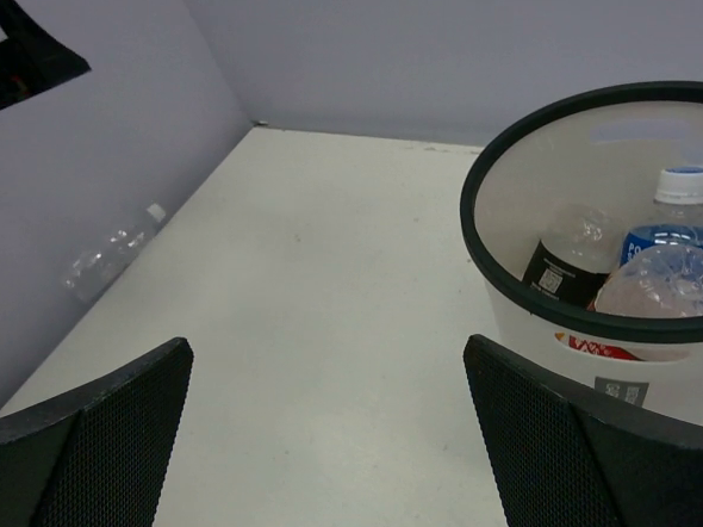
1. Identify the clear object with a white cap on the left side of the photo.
It is a transparent plastic bottle.
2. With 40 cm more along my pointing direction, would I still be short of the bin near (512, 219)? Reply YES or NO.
NO.
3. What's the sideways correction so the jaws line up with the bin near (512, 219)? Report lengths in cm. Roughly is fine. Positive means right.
14
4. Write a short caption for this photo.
Gripper approaching a container of plastic bottles
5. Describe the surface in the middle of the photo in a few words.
A plain, off-white flat surface
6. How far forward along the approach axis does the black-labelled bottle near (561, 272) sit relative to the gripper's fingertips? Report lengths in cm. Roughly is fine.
16
